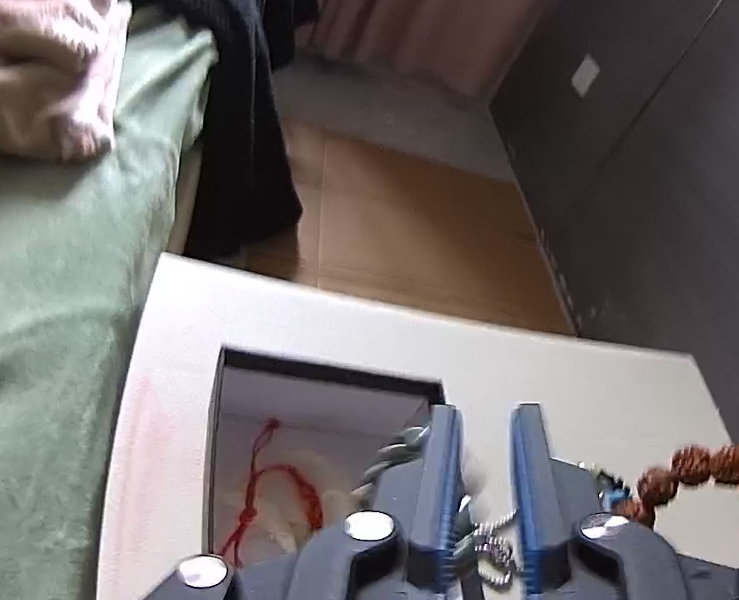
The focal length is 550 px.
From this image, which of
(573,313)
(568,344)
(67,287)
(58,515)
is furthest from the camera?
(573,313)

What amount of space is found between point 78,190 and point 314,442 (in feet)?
0.75

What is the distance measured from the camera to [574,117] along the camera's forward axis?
1238mm

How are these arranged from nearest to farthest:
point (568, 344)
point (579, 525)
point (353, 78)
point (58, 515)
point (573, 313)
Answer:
point (579, 525) → point (58, 515) → point (568, 344) → point (573, 313) → point (353, 78)

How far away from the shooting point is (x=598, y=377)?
0.37 metres

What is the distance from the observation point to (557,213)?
1.25 metres

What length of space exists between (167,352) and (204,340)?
2.2 cm

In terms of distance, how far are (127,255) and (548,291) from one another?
3.339ft

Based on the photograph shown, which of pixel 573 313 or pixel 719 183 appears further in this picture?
pixel 573 313

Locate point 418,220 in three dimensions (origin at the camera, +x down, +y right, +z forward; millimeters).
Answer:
(-174, 106, 1187)

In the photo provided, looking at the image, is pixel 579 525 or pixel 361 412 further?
pixel 361 412

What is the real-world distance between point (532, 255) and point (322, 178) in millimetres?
520

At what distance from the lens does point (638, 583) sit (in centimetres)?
6.0

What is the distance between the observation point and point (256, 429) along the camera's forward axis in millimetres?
261

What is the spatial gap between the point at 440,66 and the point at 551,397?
1.44 metres

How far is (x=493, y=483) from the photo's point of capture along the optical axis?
0.948 feet

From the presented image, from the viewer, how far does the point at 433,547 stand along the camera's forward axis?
7.9 cm

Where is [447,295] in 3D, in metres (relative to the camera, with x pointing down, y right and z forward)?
(-0.008, 0.153, 1.060)

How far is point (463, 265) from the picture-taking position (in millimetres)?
1135

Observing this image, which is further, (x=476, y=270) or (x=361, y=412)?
(x=476, y=270)

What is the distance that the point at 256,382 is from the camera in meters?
0.24

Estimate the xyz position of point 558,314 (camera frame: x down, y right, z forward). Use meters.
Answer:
(0.033, 0.408, 1.134)

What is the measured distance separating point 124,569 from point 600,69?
53.15 inches
